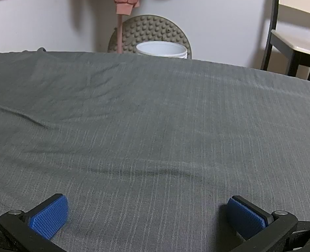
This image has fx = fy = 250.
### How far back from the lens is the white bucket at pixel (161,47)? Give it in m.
1.199m

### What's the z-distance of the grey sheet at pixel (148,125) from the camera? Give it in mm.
219mm

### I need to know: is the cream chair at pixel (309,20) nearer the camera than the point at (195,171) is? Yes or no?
no

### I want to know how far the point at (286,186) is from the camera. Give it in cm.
16.2cm

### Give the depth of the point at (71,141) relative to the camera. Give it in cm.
19.5cm

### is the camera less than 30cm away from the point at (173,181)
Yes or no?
yes

